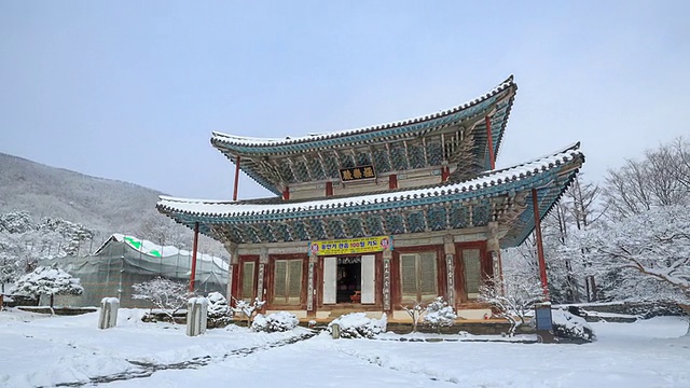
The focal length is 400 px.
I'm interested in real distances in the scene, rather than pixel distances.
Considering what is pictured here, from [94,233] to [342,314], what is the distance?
4856 centimetres

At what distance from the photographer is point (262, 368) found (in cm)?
662

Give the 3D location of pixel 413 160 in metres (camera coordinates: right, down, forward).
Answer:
(2.62, -1.30, 15.35)

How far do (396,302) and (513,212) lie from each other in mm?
4912

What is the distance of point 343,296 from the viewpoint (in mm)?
17375

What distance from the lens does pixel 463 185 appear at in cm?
1218

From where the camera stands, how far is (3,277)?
23031 mm

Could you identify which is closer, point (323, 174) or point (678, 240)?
point (678, 240)

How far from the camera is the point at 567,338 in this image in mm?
10375

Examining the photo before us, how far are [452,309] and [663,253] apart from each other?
5.65m

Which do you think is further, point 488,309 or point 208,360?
point 488,309

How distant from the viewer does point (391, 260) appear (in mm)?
14266

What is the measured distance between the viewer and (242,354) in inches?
326

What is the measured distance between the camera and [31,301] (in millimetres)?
22875

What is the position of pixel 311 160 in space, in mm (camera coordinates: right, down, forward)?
(-1376, -1376, 16250)

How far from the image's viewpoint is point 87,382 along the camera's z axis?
5.21m

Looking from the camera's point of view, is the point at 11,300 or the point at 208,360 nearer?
the point at 208,360

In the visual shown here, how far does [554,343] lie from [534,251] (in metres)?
22.9

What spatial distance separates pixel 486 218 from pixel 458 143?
310 cm

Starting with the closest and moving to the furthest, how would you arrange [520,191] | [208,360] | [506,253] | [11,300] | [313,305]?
1. [208,360]
2. [520,191]
3. [313,305]
4. [11,300]
5. [506,253]

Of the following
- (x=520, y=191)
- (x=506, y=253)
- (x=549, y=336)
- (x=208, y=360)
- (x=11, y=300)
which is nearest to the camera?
(x=208, y=360)

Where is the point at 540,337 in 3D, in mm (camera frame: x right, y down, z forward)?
(4910, 3612, 10062)

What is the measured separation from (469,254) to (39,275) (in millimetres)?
21138
